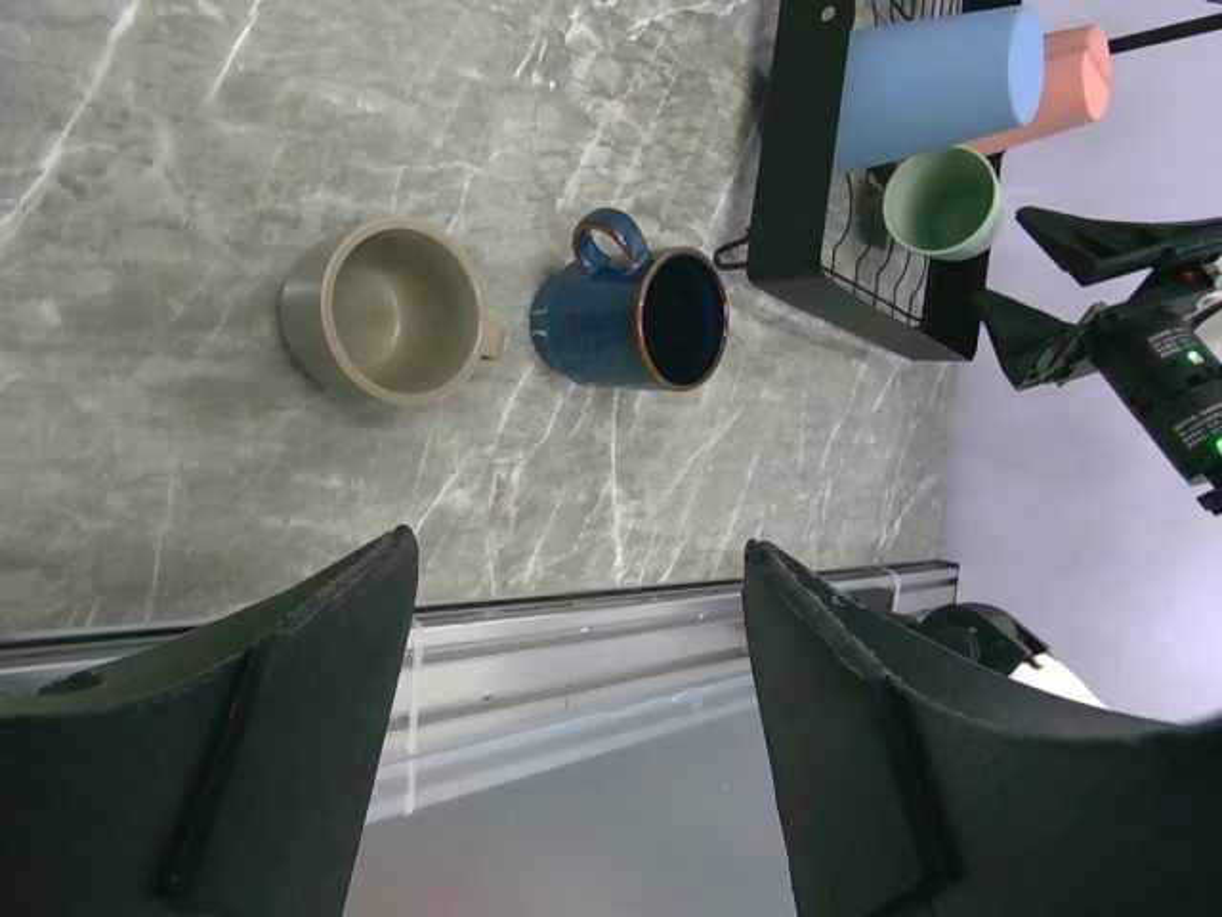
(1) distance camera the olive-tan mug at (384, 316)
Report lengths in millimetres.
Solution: 307 millimetres
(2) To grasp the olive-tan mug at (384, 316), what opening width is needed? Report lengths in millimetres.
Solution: 73 millimetres
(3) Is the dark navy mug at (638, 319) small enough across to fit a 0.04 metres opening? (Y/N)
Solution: N
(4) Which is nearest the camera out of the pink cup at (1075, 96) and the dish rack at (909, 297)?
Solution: The pink cup
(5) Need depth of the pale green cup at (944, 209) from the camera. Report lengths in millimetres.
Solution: 559 millimetres
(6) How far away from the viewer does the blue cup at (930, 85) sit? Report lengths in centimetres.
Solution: 40.6 centimetres
